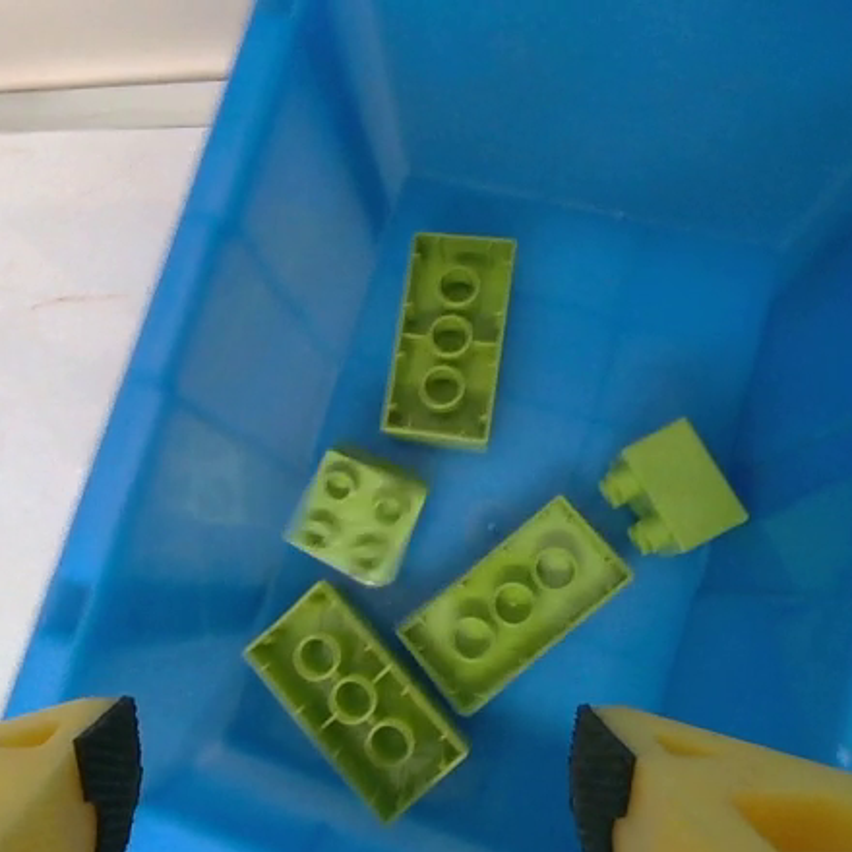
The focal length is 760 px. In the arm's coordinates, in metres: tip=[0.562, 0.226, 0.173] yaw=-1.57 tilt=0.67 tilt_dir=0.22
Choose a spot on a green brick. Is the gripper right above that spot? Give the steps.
Green brick: pixel (334, 676)
Where the gripper would land: (431, 664)
Offset right in the image ≈ -0.028 m
Offset up in the image ≈ -0.003 m
Image right, in the arm's axes = (cos(yaw), sin(yaw)) = (cos(-1.57), sin(-1.57)) = (0.001, -1.000)
Image up, in the arm's axes = (-sin(yaw), cos(yaw)) = (1.000, 0.001)
Move = offset right × image right + offset up × image up = -0.028 × (0.001, -1.000) + (-0.003) × (1.000, 0.001) = (-0.003, 0.028) m
Goal = tip + move = (0.562, 0.226) + (-0.003, 0.028) = (0.559, 0.254) m
Distance to move = √((-0.003)² + 0.028²) = 0.028 m
Lined up (within 0.02 m)? 0.028 ≥ 0.02, so no
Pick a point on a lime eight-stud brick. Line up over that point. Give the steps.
Lime eight-stud brick: pixel (454, 310)
Where the gripper would land: (431, 664)
Offset right in the image ≈ 0.009 m
Offset up in the image ≈ 0.105 m
Image right, in the arm's axes = (cos(yaw), sin(yaw)) = (cos(-1.57), sin(-1.57)) = (0.001, -1.000)
Image up, in the arm's axes = (-sin(yaw), cos(yaw)) = (1.000, 0.001)
Move = offset right × image right + offset up × image up = 0.009 × (0.001, -1.000) + 0.105 × (1.000, 0.001) = (0.105, -0.009) m
Goal = tip + move = (0.562, 0.226) + (0.105, -0.009) = (0.667, 0.217) m
Distance to move = √(0.105² + (-0.009)²) = 0.105 m
Lined up before the move (within 0.02 m)? 0.105 ≥ 0.02, so no
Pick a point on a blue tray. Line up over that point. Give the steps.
Blue tray: pixel (725, 179)
Where the gripper would land: (431, 664)
Offset right in the image ≈ 0.083 m
Offset up in the image ≈ 0.130 m
Image right, in the arm's axes = (cos(yaw), sin(yaw)) = (cos(-1.57), sin(-1.57)) = (0.001, -1.000)
Image up, in the arm's axes = (-sin(yaw), cos(yaw)) = (1.000, 0.001)
Move = offset right × image right + offset up × image up = 0.083 × (0.001, -1.000) + 0.130 × (1.000, 0.001) = (0.130, -0.083) m
Goal = tip + move = (0.562, 0.226) + (0.130, -0.083) = (0.692, 0.143) m
Distance to move = √(0.130² + (-0.083)²) = 0.154 m
Lined up before the move (within 0.02 m)? 0.154 ≥ 0.02, so no
